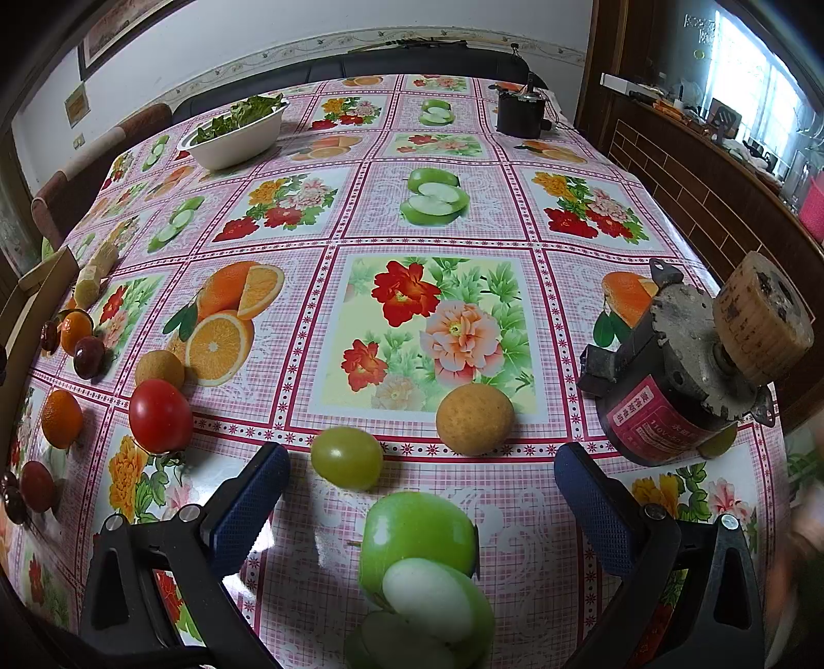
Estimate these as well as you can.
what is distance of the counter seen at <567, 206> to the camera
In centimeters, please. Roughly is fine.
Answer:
20
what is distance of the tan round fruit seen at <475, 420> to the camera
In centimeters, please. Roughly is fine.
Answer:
10
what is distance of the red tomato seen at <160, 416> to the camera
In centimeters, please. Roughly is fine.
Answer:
9
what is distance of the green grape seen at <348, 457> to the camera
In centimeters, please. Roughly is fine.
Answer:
10
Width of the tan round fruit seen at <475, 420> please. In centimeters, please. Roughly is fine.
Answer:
3
